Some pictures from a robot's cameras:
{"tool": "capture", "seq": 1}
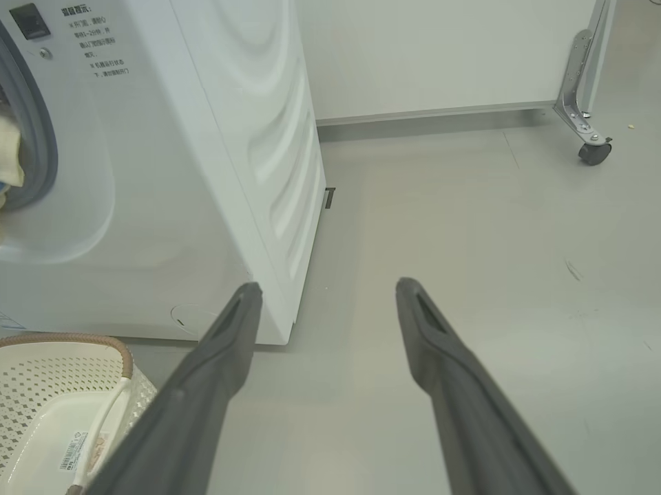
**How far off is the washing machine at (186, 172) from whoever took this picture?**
11.7 in

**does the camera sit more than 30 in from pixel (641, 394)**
no

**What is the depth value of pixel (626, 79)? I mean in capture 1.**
40.5 in

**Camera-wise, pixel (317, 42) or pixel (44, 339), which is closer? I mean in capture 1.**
pixel (44, 339)

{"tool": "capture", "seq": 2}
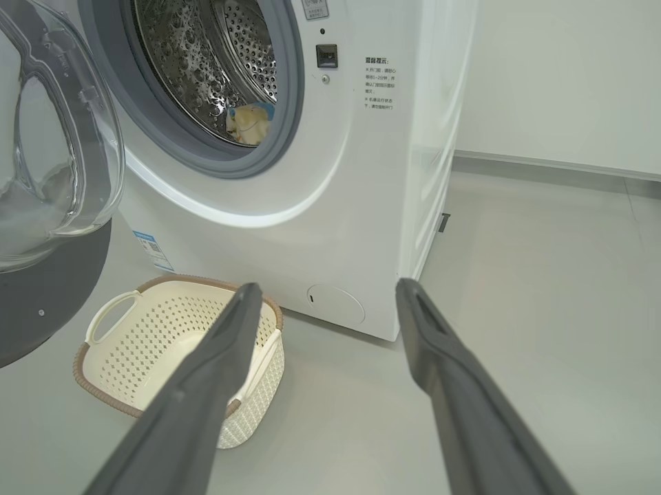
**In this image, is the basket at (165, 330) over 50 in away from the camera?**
no

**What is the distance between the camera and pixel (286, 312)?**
27.7 in

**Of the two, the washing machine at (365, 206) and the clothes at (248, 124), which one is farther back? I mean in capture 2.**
the clothes

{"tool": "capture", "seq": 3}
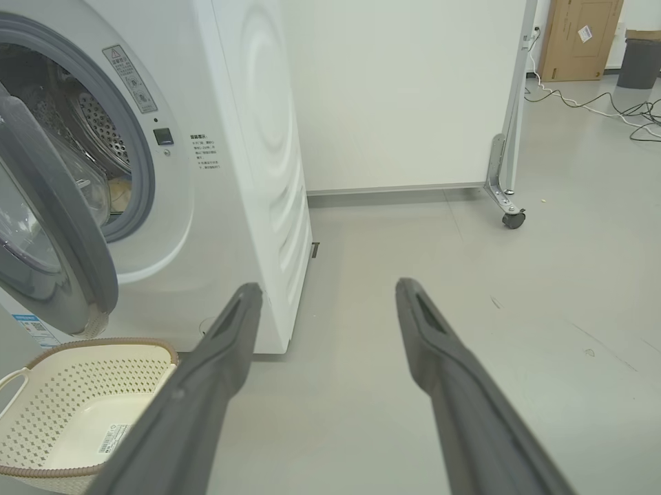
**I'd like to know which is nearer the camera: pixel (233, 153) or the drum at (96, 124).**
pixel (233, 153)

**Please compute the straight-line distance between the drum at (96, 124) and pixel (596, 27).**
119.8 in

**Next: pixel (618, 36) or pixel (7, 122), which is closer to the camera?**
pixel (7, 122)

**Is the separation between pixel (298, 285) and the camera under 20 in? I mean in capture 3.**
no

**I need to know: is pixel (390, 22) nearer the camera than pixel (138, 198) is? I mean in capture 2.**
yes

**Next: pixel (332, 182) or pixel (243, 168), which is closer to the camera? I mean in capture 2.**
pixel (332, 182)

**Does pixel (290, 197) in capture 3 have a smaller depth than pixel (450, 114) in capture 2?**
no

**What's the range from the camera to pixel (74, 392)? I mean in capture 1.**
21.0 in

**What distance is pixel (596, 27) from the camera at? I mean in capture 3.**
88.6 in

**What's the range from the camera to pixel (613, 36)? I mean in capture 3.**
89.8 in

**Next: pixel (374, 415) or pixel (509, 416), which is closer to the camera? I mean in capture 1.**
pixel (509, 416)

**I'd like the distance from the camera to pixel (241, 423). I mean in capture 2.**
17.3 in

